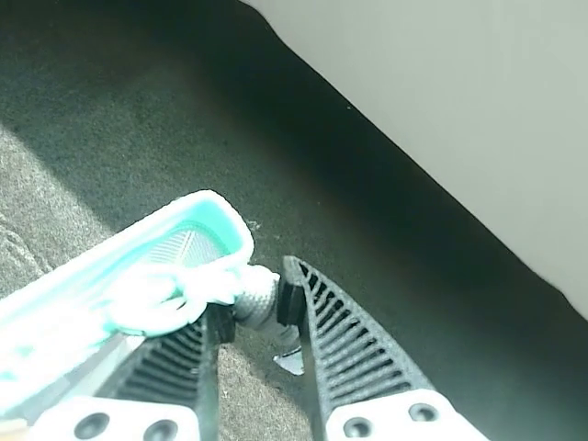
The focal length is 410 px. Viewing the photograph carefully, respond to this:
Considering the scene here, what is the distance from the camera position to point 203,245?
0.391 ft

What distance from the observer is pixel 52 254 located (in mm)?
233

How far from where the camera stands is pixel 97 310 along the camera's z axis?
0.322 ft

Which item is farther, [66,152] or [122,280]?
[66,152]

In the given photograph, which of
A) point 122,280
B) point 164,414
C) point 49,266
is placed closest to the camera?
point 164,414

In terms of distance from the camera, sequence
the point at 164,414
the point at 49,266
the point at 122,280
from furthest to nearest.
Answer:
the point at 49,266 > the point at 122,280 > the point at 164,414

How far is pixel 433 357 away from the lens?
263 mm

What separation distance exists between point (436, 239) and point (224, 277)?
20.3cm

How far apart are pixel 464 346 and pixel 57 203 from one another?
26.3 centimetres

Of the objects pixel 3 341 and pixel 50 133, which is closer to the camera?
pixel 3 341

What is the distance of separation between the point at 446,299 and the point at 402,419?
8.42 inches

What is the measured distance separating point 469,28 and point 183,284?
231 mm

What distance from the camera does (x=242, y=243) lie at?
0.396ft

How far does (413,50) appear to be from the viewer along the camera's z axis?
0.28 m

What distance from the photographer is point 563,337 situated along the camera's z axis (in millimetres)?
285

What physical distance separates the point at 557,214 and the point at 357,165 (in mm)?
152

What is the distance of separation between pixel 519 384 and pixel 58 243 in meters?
0.30

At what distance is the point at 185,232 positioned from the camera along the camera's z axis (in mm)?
117

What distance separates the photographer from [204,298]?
0.11 m

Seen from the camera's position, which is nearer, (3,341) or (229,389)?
(3,341)

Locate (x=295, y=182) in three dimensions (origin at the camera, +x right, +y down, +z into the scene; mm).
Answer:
(-7, -25, 271)

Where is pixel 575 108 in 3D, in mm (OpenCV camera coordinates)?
(164, -68, 252)

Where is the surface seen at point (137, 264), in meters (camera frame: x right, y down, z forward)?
(-0.044, 0.011, 0.108)
